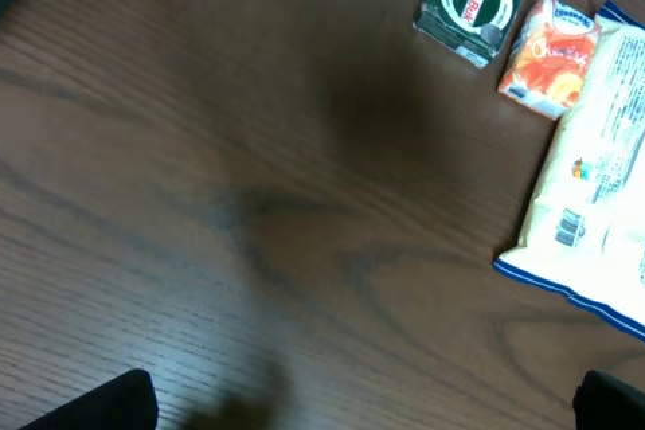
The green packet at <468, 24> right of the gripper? yes
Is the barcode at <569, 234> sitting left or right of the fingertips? right
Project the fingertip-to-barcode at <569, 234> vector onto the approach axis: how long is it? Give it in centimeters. 19.7 cm
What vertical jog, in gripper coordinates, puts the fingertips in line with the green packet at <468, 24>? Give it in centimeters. up: 7.6 cm
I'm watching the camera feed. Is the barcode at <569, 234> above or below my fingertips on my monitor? above
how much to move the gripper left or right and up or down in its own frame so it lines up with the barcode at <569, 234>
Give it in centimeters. right: 14.1 cm and down: 5.2 cm
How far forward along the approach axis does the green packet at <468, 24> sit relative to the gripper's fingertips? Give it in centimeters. 25.5 cm
